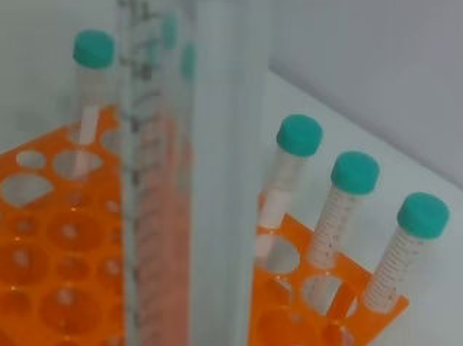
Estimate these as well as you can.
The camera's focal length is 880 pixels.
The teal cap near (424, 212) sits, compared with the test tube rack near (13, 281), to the right in the photo.
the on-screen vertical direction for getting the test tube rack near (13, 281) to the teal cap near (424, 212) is up
